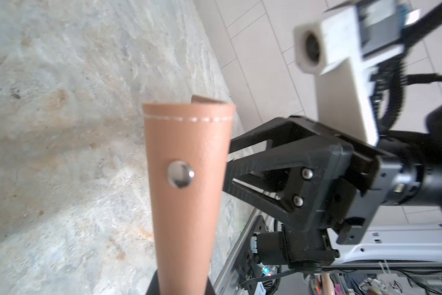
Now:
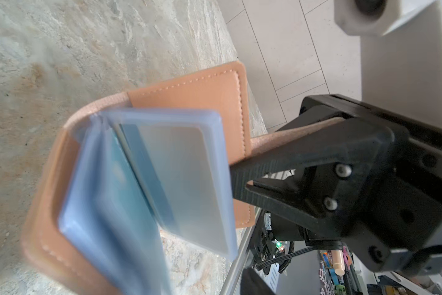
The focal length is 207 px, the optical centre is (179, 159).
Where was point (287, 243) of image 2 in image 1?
[274, 269]
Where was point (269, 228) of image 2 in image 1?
[254, 251]
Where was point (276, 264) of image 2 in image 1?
[262, 287]
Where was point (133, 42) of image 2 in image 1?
[138, 78]
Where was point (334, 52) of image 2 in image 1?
[313, 96]
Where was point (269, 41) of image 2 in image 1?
[258, 84]
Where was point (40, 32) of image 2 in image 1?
[67, 67]
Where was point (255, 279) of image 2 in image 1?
on the gripper
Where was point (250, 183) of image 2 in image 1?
moved
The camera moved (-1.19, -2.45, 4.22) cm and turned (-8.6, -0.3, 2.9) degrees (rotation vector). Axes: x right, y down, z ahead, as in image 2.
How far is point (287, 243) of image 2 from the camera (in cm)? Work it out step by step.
Same point in image 1: (274, 269)
Lens distortion: small, but non-square pixels can throw off triangulation
Estimated depth ≈ 49.6 cm
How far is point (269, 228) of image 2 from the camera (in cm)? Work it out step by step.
Same point in image 1: (254, 251)
Lens distortion: small, but non-square pixels can throw off triangulation
Estimated depth ≈ 43.1 cm
